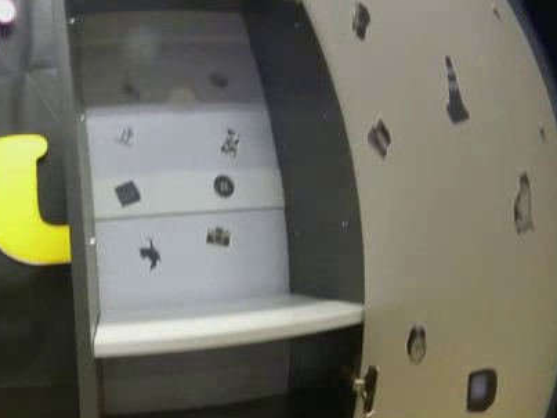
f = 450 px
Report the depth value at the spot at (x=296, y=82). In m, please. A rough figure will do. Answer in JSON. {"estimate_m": 0.75}
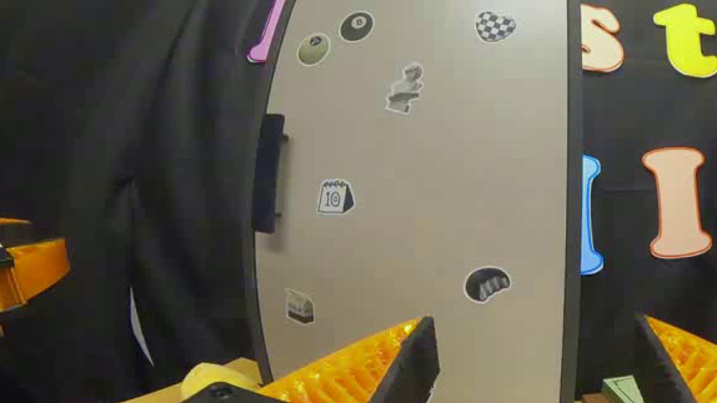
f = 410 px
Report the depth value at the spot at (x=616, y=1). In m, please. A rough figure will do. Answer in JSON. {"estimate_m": 0.80}
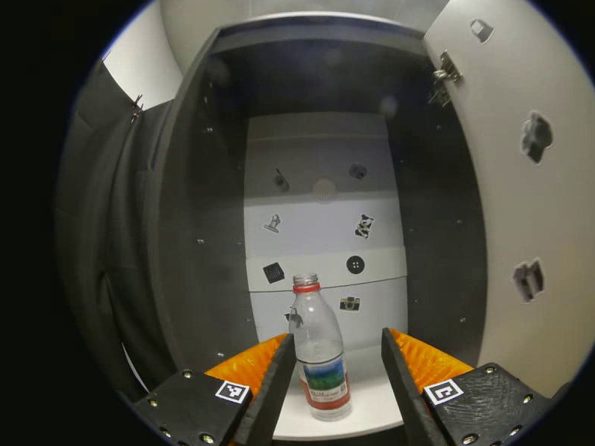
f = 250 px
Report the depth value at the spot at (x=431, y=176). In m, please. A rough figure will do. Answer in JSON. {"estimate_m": 0.35}
